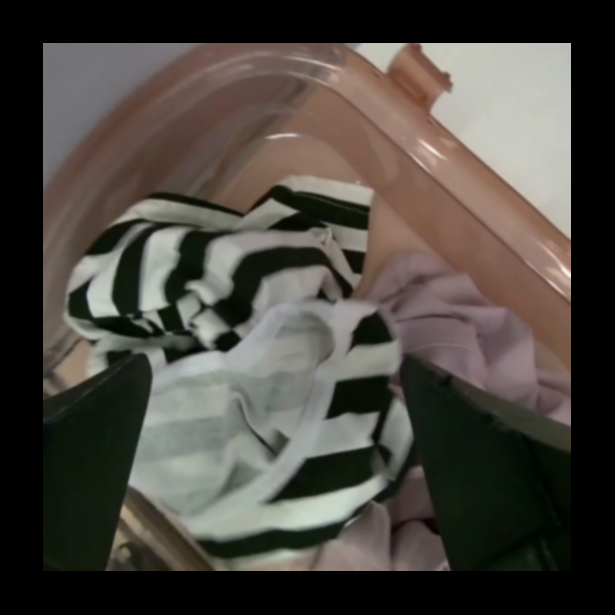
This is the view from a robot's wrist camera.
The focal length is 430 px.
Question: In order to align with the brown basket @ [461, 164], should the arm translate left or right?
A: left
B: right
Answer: B: right

